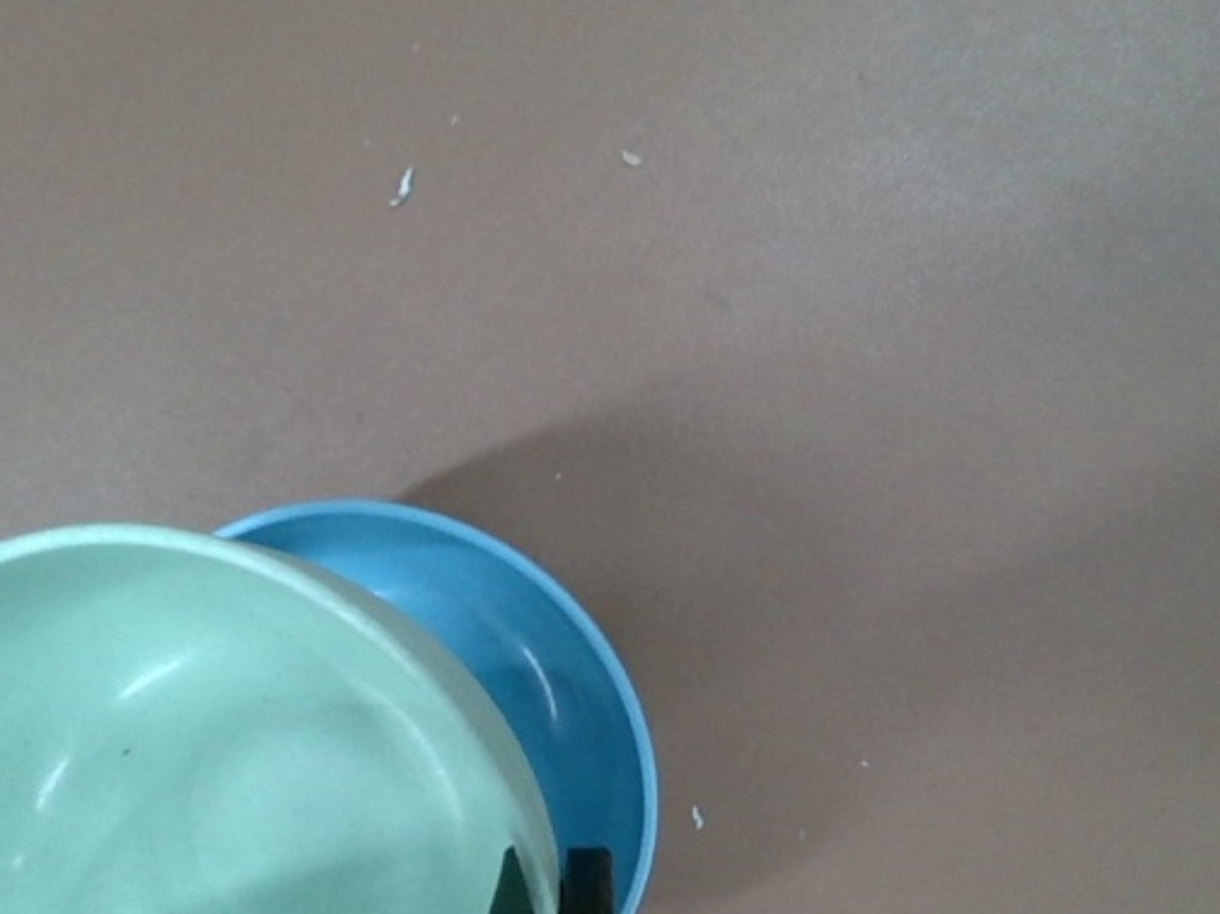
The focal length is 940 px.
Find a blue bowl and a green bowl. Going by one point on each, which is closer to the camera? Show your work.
Blue bowl: at (532, 675), depth ~ 24.0 cm
Green bowl: at (160, 799), depth ~ 18.7 cm
Compare the depths: 18.7 < 24.0
Answer: green bowl
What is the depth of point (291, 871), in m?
0.191
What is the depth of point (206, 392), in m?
0.251
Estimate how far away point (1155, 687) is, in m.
0.243
